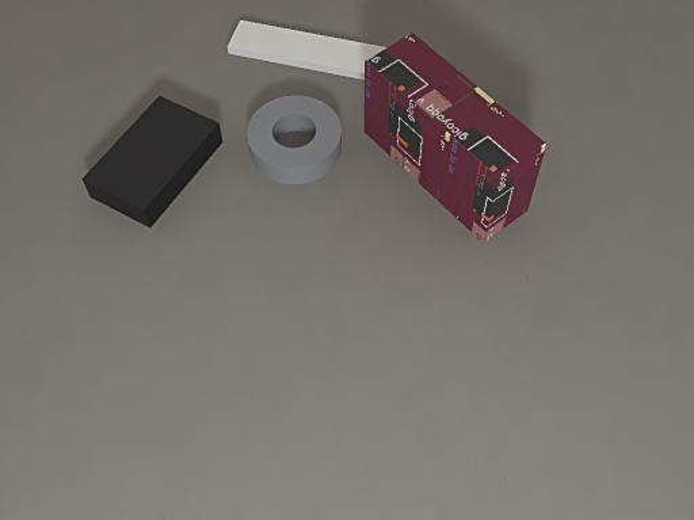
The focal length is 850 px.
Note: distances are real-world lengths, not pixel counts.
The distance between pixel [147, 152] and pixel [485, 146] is 238 millimeters.
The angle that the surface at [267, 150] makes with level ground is 0 deg.
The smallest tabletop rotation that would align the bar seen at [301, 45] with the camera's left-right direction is 15 deg.
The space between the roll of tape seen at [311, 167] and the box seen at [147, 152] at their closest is 20 millimeters.
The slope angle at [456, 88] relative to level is 0 deg.
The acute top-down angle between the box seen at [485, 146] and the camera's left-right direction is 51 deg.
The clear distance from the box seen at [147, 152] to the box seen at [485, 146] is 105 millimeters.
